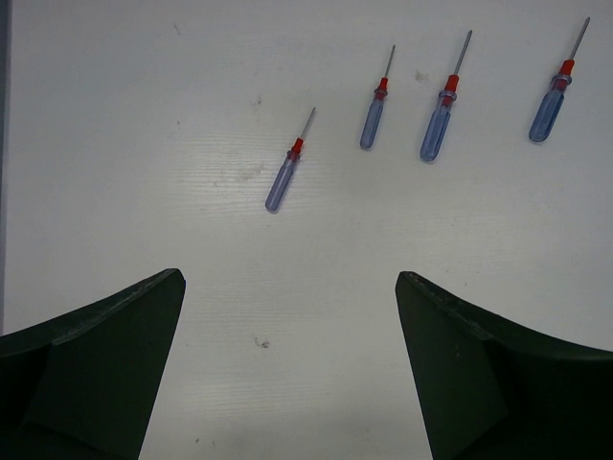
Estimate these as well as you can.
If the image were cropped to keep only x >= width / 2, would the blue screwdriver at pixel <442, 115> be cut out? no
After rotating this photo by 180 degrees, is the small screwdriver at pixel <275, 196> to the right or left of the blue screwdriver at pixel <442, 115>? right
